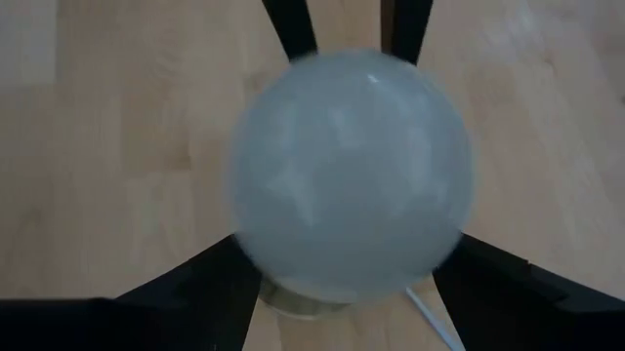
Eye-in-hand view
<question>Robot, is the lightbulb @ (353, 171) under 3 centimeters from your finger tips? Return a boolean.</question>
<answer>False</answer>
